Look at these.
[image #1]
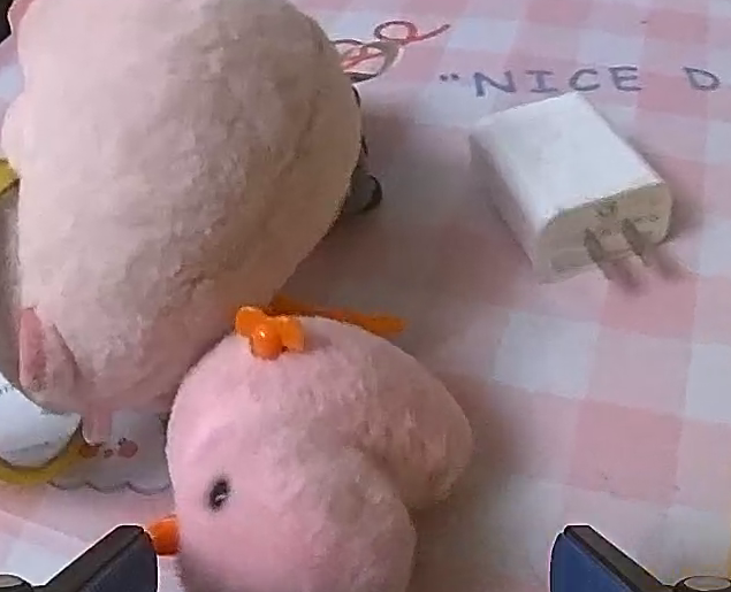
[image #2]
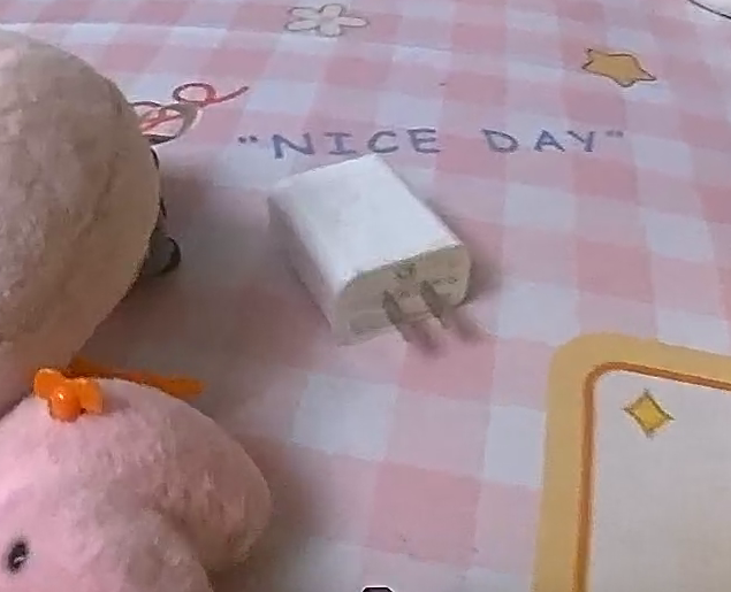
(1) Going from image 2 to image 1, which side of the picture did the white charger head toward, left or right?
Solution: Right.
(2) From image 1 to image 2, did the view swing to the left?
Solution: No.
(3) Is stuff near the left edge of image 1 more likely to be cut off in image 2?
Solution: Yes.
